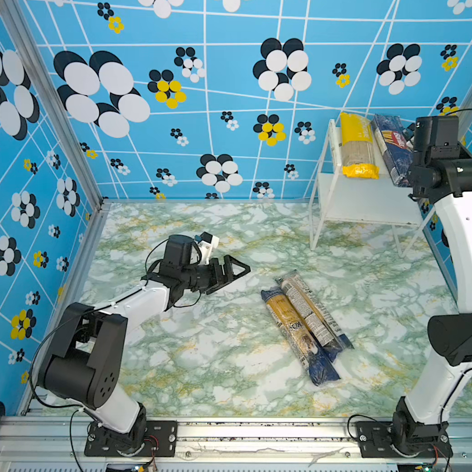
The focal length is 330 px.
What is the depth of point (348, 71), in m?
0.91
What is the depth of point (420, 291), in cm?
98.8
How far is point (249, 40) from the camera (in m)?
0.85
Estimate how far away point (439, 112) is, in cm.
99.0
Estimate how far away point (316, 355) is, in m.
0.83
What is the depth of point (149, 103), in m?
0.98
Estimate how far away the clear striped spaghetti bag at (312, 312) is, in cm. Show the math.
Opposite edges: (282, 275), (341, 348)
Physical size ≈ 25.1 cm
Size in the image = √((341 - 282)² + (348 - 275)²) = 94 px
Distance from the camera = focal length · physical size / size in the image = 330 · 25.1 / 94 = 88.1 cm
